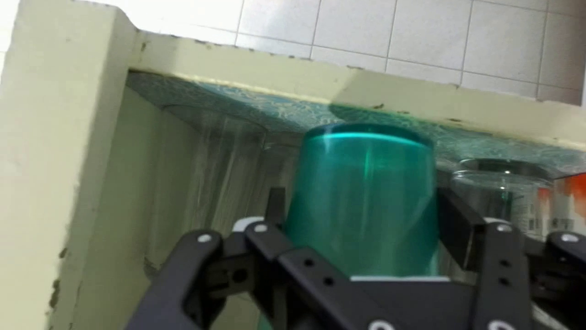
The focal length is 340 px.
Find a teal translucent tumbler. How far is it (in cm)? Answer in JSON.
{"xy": [363, 216], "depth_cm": 13.6}
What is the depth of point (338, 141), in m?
0.15
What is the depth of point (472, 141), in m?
0.20
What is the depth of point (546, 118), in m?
0.18
